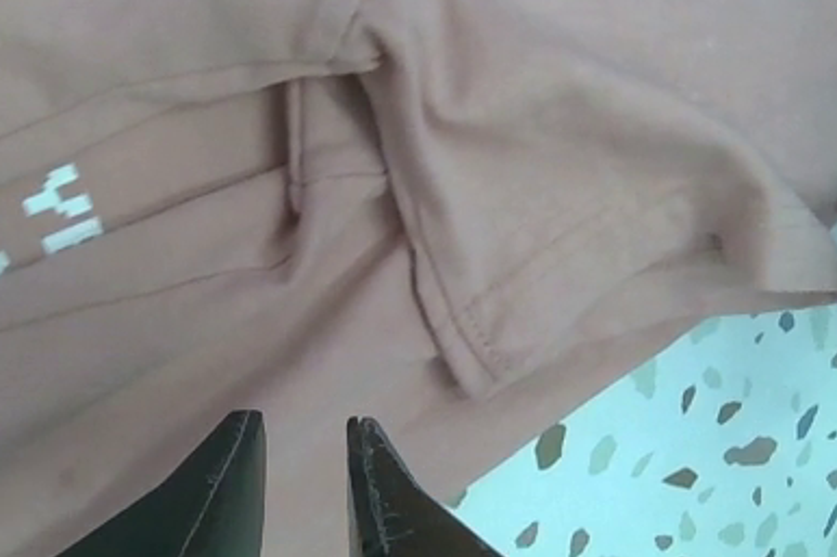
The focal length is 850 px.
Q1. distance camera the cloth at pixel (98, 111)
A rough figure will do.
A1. 181 mm

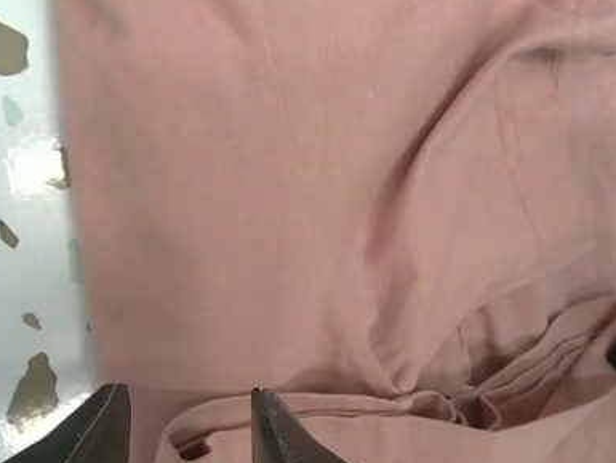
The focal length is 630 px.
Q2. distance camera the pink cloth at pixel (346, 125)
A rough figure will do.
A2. 204 mm

